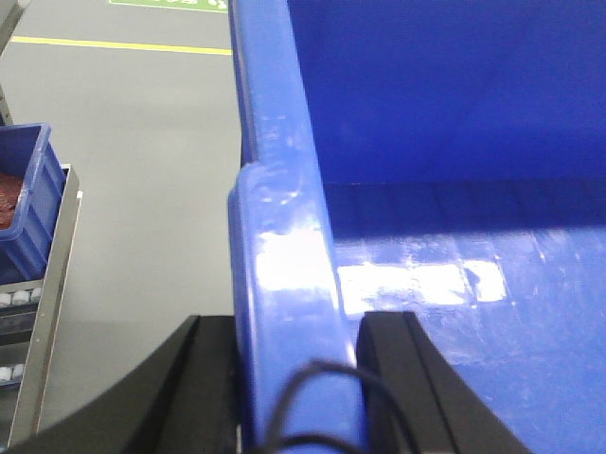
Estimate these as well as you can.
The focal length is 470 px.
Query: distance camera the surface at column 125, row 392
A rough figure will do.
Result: Around 0.08 metres.
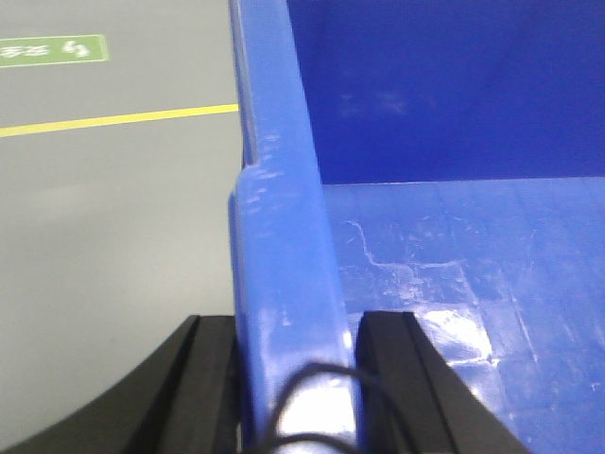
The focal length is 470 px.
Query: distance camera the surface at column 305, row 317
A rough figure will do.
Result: Around 0.09 metres.
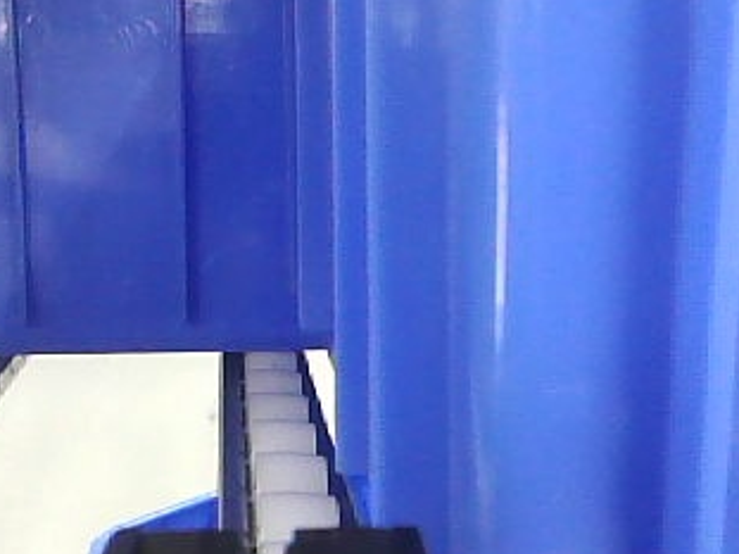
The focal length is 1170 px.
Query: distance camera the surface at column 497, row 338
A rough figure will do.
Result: Around 0.15 metres.
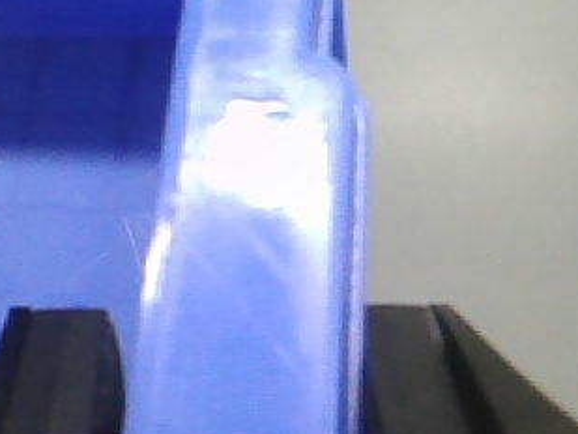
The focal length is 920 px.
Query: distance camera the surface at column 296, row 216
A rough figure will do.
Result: Around 0.10 metres.
